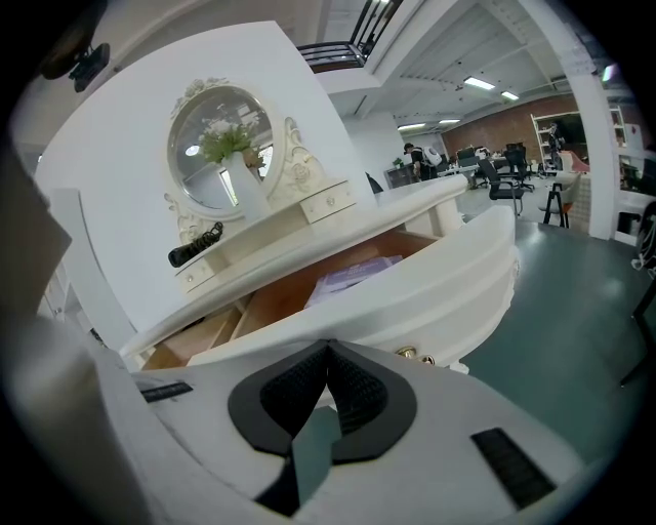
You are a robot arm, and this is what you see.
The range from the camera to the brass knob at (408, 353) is 0.112 m.
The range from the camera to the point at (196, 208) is 0.486 m.
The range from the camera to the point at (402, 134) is 3.353 m.
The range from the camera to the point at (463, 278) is 0.105 m.
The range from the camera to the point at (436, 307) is 0.108 m.
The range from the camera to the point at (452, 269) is 0.104 m.
